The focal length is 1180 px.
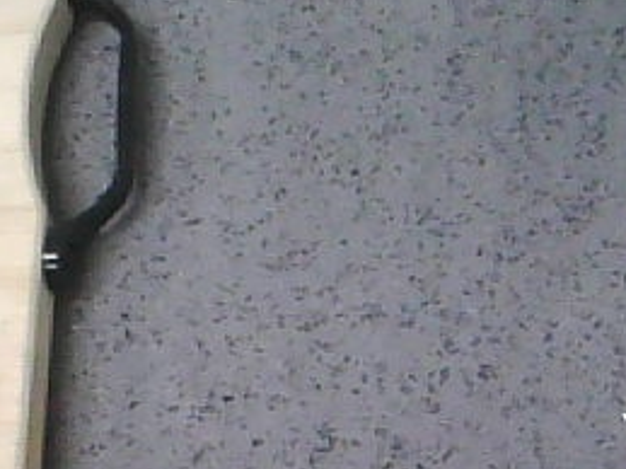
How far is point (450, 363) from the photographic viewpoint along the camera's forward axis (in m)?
0.300

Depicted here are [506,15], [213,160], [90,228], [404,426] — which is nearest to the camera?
[404,426]

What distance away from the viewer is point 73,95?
0.354m

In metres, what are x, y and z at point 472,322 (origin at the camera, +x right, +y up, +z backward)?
(0.042, -0.023, -0.307)

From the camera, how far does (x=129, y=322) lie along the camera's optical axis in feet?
1.021

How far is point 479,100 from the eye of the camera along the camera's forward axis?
0.347 meters

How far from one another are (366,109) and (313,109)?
0.015 metres

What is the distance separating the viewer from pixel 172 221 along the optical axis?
1.079 feet

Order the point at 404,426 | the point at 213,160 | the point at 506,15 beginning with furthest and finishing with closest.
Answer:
the point at 506,15
the point at 213,160
the point at 404,426

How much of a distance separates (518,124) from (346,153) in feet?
0.164

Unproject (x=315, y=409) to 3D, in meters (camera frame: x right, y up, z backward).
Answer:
(0.001, -0.044, -0.295)

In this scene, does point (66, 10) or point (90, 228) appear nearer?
point (90, 228)

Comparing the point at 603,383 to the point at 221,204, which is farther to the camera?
the point at 221,204

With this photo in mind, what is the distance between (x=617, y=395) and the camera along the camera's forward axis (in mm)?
293

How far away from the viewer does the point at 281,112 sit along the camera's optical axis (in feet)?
1.143

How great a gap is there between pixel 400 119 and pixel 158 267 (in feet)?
0.271

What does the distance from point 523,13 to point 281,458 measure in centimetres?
16.1

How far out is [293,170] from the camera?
337 mm

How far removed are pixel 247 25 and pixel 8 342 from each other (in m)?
0.131

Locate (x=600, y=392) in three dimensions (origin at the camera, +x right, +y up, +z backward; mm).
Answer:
(72, -40, -294)

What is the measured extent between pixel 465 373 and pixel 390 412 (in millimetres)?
22

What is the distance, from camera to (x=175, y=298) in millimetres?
315

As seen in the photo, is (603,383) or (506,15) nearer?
(603,383)
